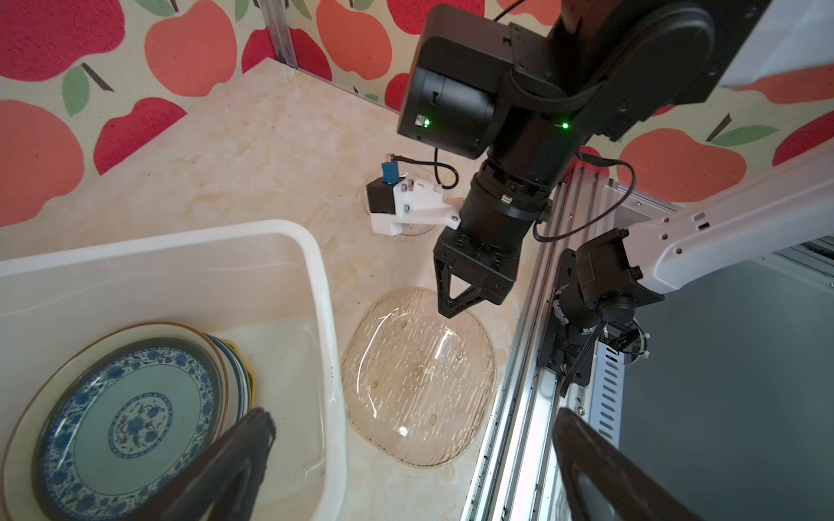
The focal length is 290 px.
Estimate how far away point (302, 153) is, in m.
0.550
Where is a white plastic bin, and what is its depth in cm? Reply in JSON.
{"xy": [233, 281], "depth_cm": 30.4}
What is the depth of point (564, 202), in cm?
56.1
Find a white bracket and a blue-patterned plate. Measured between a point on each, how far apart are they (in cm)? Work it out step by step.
White bracket: pixel (421, 207), depth ≈ 26.2 cm
Blue-patterned plate: pixel (131, 422), depth ≈ 29.0 cm
Offset across the image ≈ 34.9 cm
Depth offset = 29.0 − 26.2 = 2.8 cm
Total distance = √(offset across the image² + depth offset²) = √(34.9² + 2.8²) = 35.0 cm
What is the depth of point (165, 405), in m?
0.300
